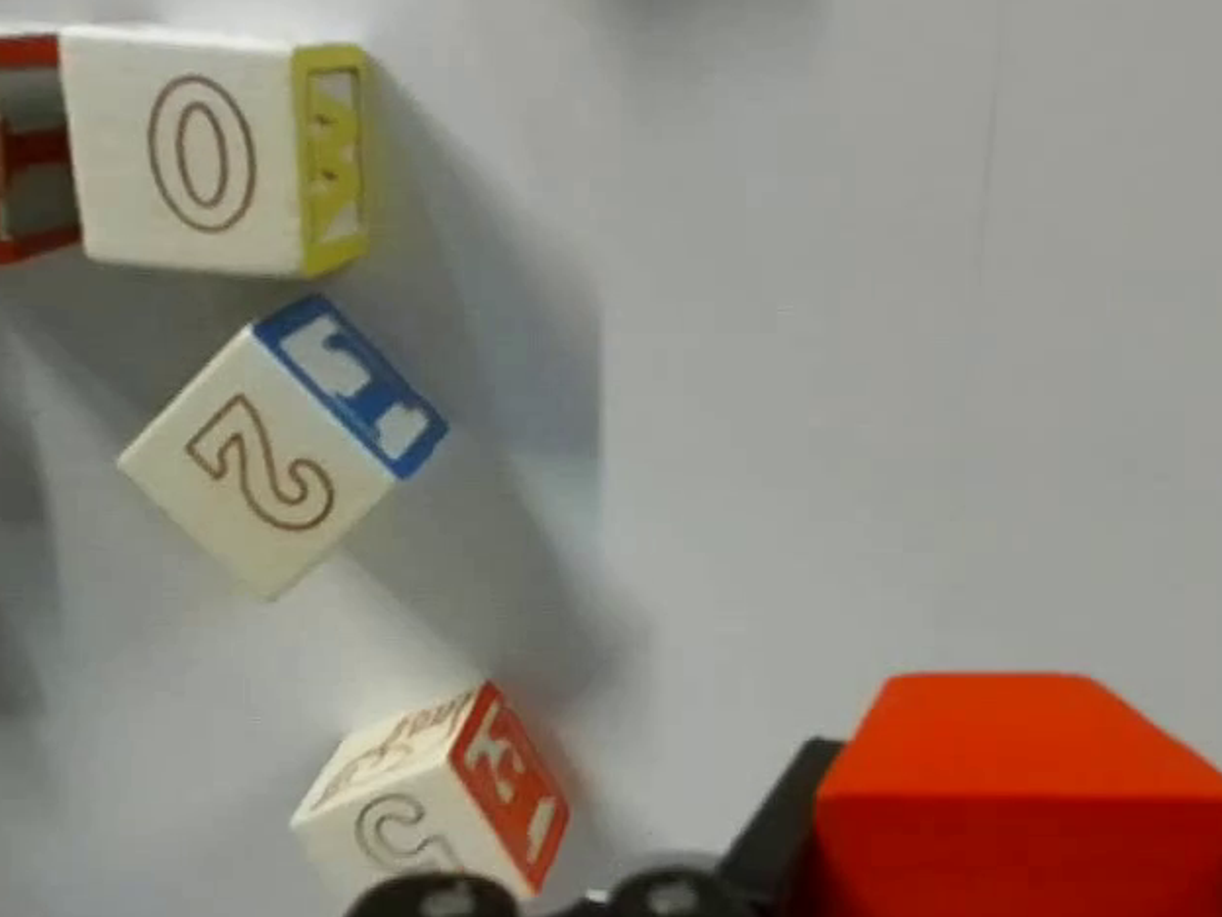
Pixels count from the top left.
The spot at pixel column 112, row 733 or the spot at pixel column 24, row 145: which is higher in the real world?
The spot at pixel column 24, row 145

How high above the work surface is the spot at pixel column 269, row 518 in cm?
3.2cm

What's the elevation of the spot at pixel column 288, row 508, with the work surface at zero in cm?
3.2cm

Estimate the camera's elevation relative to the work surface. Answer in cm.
22.6cm

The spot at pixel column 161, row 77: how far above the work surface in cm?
3.2cm

